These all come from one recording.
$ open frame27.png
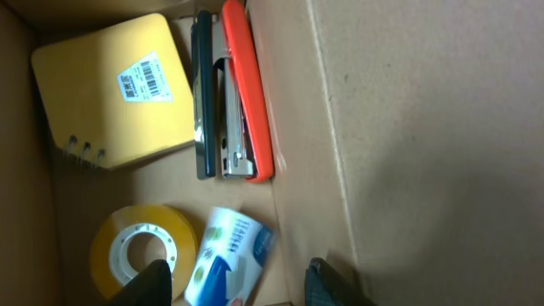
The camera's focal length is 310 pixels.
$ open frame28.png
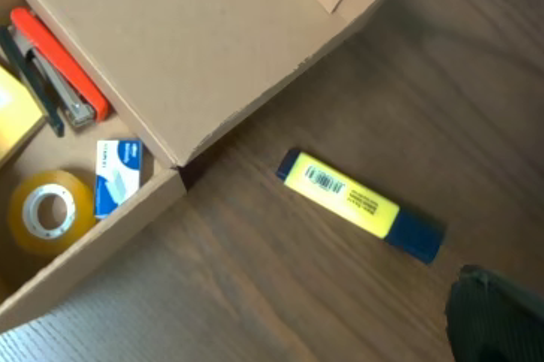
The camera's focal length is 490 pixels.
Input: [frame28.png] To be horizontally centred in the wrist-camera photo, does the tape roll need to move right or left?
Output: Right
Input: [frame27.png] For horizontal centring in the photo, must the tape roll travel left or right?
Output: Right
